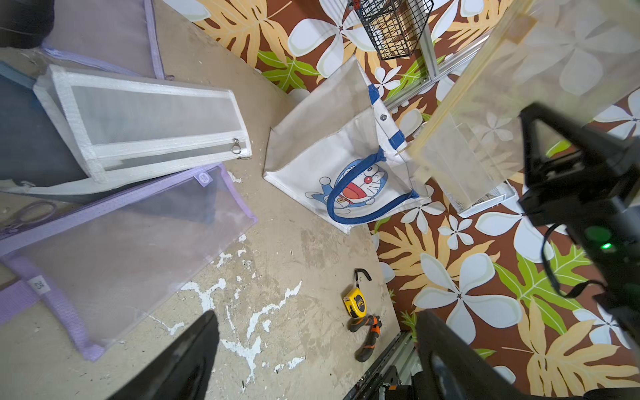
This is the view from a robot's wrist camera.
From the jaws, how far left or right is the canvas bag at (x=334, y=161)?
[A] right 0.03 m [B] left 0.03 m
[A]
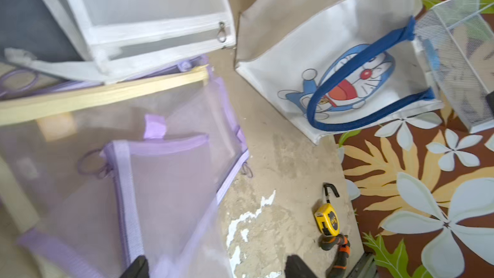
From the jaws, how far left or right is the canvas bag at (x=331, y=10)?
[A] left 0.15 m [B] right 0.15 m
[B]
